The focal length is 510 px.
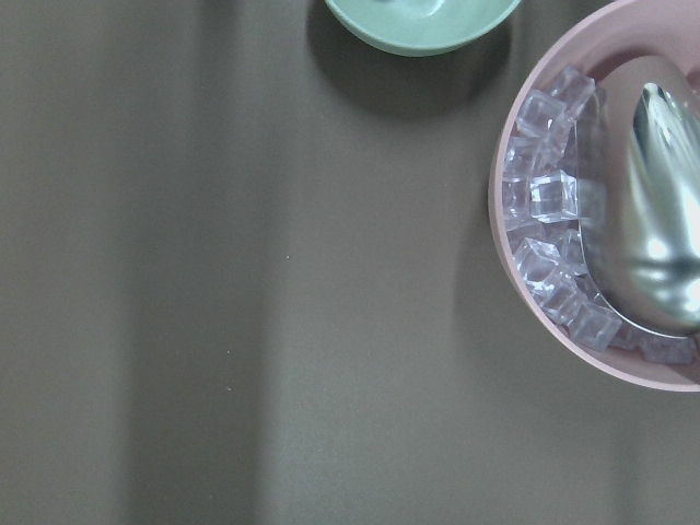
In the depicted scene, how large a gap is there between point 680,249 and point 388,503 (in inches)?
9.40

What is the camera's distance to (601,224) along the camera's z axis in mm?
269

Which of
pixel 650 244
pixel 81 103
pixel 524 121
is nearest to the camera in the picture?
pixel 650 244

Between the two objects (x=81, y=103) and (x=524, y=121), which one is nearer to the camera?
(x=524, y=121)

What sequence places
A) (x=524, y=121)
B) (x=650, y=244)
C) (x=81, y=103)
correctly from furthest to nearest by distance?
(x=81, y=103) > (x=524, y=121) > (x=650, y=244)

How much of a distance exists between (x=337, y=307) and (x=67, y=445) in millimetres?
204

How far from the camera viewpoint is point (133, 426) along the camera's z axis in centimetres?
33.9

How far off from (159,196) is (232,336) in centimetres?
10.5

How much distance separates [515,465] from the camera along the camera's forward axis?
0.345 meters

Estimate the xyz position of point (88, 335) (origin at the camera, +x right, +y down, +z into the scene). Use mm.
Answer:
(-175, 50, 337)

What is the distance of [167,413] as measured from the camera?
339 millimetres

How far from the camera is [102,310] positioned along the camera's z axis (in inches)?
13.25

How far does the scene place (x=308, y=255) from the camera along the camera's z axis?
33.8cm

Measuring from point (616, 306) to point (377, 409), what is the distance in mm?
162

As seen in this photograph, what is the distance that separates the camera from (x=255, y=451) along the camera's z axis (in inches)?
13.43

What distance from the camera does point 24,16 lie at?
0.330 meters

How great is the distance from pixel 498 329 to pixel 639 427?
0.389 ft

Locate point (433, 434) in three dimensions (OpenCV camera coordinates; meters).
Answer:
(0.056, 0.118, 0.343)

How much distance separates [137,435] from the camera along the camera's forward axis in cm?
33.9

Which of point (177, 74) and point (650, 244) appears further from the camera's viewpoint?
point (177, 74)

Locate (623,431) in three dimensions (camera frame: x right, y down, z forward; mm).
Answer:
(186, 117, 345)

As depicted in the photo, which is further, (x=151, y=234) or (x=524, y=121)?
(x=151, y=234)

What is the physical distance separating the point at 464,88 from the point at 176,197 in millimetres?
204
